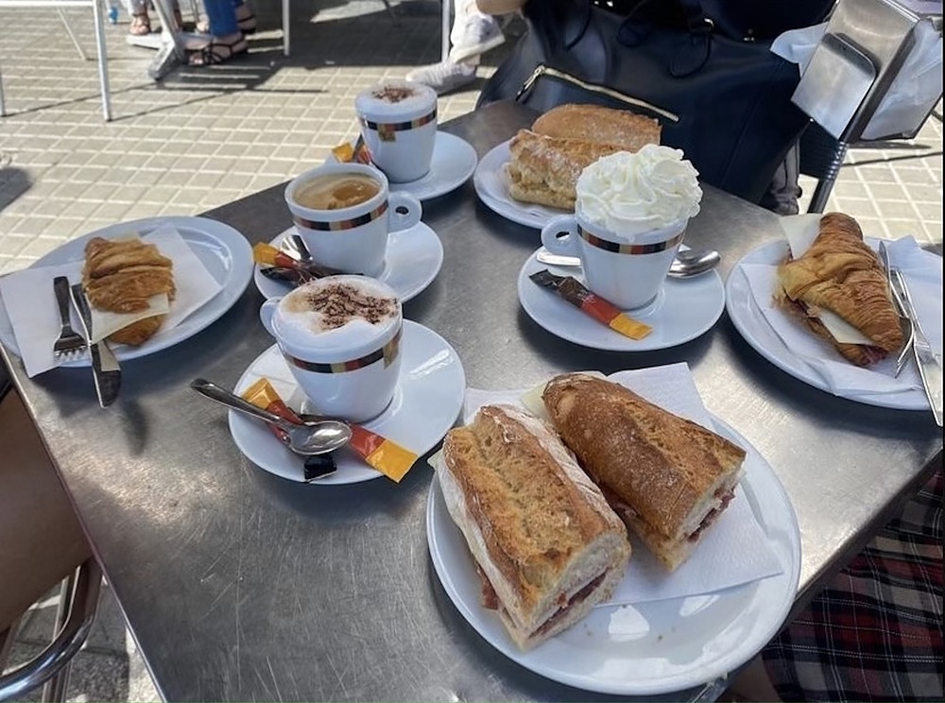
the orange sugar packet at (360, 435) longest dimension: 11 centimetres.
straight-line distance the spoon on saucer at (676, 269) to the crusty bread roll at (531, 522): 31 centimetres.
true distance the paper napkin at (718, 545) to the cup with whipped cream at (628, 222): 24 centimetres.
the spoon on saucer at (676, 269) end-to-end length: 14 centimetres.
the cup with whipped cream at (628, 222) physical width: 8 centimetres.
the crusty bread roll at (531, 522) - width: 8 centimetres.
camera range to the cup with whipped cream at (628, 222): 76 centimetres.
